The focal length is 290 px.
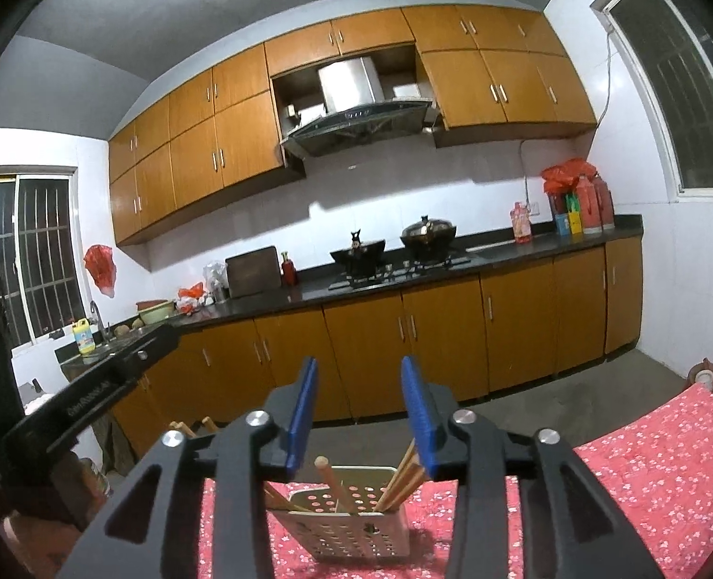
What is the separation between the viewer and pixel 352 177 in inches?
70.81

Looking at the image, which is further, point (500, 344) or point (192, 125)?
point (192, 125)

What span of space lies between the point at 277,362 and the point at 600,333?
6.087ft

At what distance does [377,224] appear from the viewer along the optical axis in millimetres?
1832

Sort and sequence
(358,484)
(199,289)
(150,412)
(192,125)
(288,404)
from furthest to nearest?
(199,289)
(192,125)
(150,412)
(358,484)
(288,404)

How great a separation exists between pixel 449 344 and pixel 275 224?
1.38m

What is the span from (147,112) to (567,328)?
320.0cm

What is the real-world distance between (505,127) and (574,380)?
153.3 centimetres

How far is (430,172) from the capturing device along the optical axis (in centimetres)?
172.9

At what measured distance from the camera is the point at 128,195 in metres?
1.64

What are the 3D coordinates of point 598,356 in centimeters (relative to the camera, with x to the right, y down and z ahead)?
(144.8, 39.7, 124.1)

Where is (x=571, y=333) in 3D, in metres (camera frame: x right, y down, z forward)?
(1.171, 0.234, 1.240)

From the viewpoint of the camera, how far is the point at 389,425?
56.66 inches

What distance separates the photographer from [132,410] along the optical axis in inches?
46.13

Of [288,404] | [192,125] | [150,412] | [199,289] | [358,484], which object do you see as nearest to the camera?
[288,404]

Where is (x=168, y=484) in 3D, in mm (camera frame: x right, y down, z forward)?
(-47, 48, 48)

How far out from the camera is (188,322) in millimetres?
1530

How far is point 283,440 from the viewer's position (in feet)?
0.24

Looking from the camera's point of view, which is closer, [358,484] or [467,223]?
[358,484]

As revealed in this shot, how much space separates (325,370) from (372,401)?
0.30 meters

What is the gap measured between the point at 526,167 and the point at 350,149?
1226 mm

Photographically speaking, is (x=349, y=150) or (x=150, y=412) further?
(x=349, y=150)

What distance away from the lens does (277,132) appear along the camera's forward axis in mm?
1429
